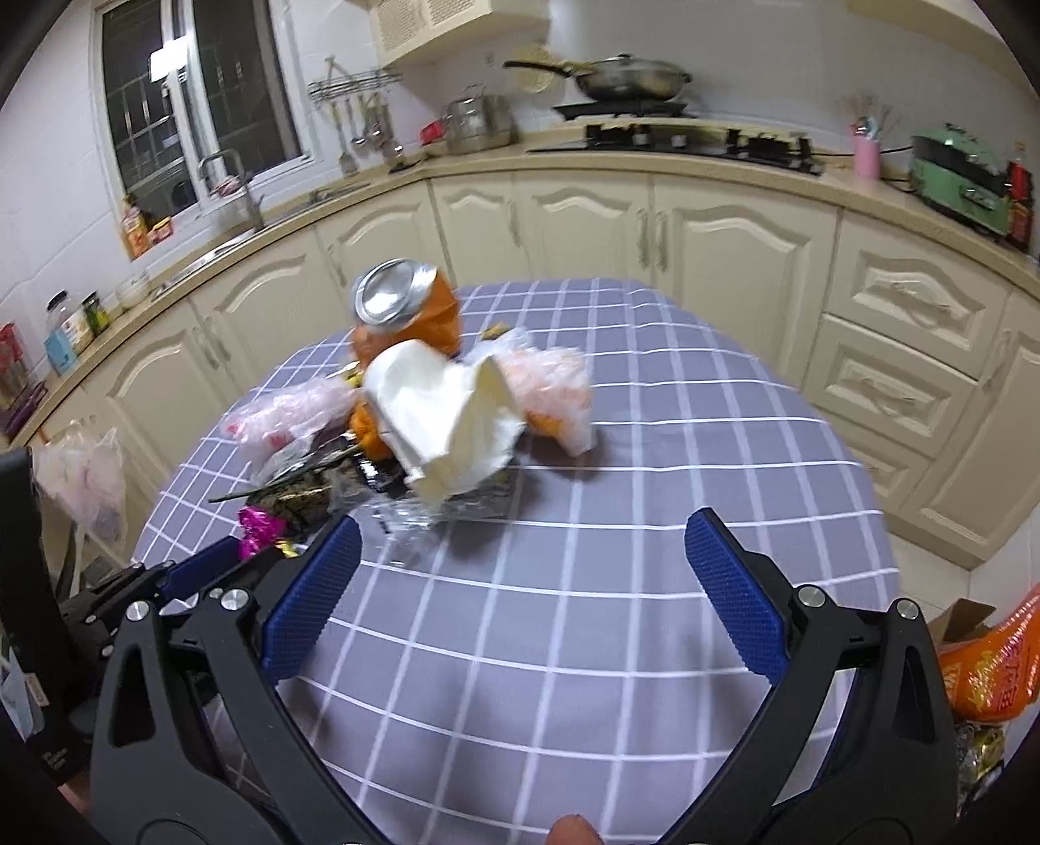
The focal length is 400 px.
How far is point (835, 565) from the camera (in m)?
0.143
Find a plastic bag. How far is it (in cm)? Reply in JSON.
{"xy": [550, 383], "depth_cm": 20.8}
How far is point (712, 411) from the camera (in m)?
0.241
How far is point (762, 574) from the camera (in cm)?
7.6
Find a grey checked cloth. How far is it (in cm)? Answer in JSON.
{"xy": [554, 664], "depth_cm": 14.6}
